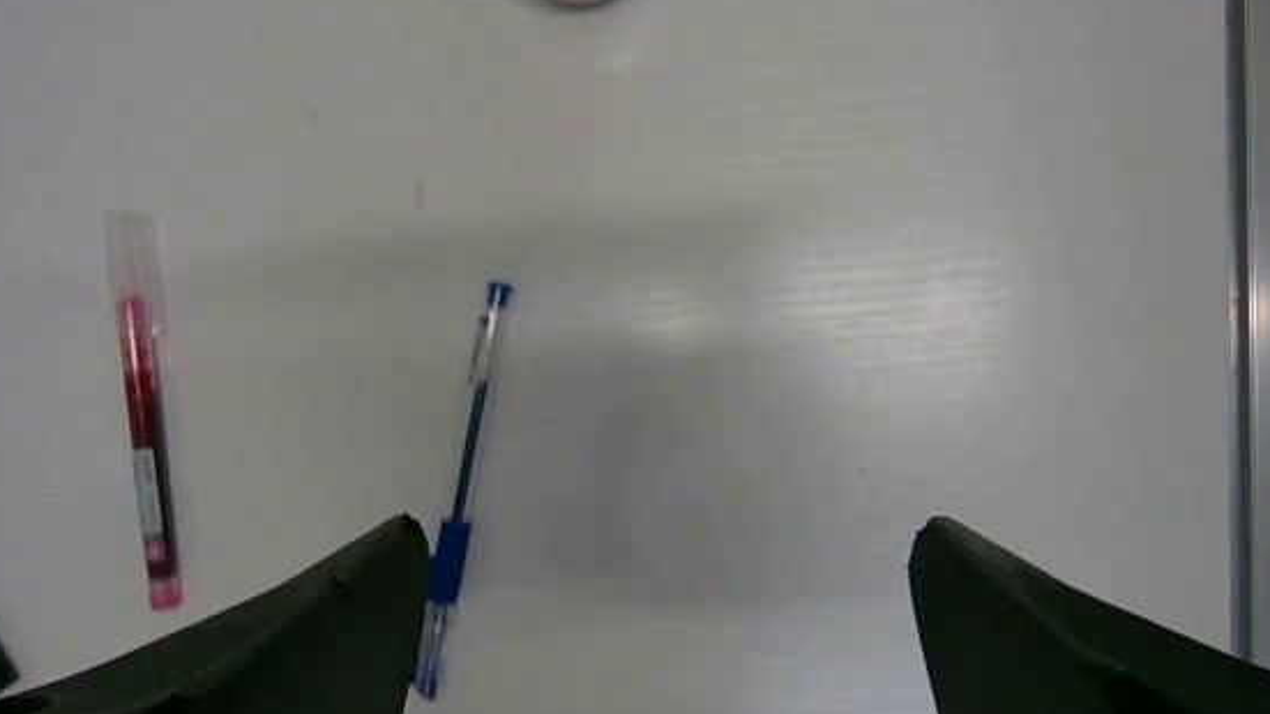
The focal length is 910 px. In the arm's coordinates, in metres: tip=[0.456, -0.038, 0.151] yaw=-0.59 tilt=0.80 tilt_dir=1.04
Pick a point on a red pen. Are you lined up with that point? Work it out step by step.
Red pen: pixel (127, 231)
Going straight down, the gripper lands at: (704, 440)
Gap right in the image ≈ -0.201 m
Gap up in the image ≈ 0.074 m
Image right, in the arm's axes = (cos(yaw), sin(yaw)) = (cos(-0.59), sin(-0.59)) = (0.831, -0.556)
Image up, in the arm's axes = (-sin(yaw), cos(yaw)) = (0.556, 0.831)
Move = gap right × image right + gap up × image up = -0.201 × (0.831, -0.556) + 0.074 × (0.556, 0.831) = (-0.126, 0.173) m
Target = tip + move = (0.456, -0.038) + (-0.126, 0.173) = (0.330, 0.135) m
Distance to move = √((-0.126)² + 0.173²) = 0.214 m
Lined up (within 0.02 m)? 0.214 ≥ 0.02, so no
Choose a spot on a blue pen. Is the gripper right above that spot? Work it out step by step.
Blue pen: pixel (455, 530)
Going straight down, the gripper lands at: (704, 440)
Gap right in the image ≈ -0.086 m
Gap up in the image ≈ -0.031 m
Image right, in the arm's axes = (cos(yaw), sin(yaw)) = (cos(-0.59), sin(-0.59)) = (0.831, -0.556)
Image up, in the arm's axes = (-sin(yaw), cos(yaw)) = (0.556, 0.831)
Move = gap right × image right + gap up × image up = -0.086 × (0.831, -0.556) + (-0.031) × (0.556, 0.831) = (-0.089, 0.022) m
Target = tip + move = (0.456, -0.038) + (-0.089, 0.022) = (0.367, -0.016) m
Distance to move = √((-0.089)² + 0.022²) = 0.092 m
Lined up (within 0.02 m)? 0.092 ≥ 0.02, so no
